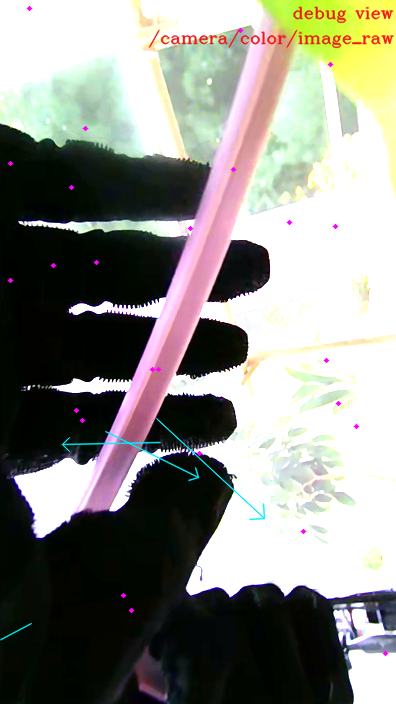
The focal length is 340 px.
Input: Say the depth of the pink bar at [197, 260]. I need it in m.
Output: 0.080 m
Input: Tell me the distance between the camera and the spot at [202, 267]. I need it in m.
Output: 0.080 m
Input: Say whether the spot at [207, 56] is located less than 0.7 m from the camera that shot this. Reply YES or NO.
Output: YES
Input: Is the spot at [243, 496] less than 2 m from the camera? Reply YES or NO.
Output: YES
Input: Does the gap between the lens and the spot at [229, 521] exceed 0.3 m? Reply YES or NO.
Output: YES
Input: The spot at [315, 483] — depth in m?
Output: 0.673 m
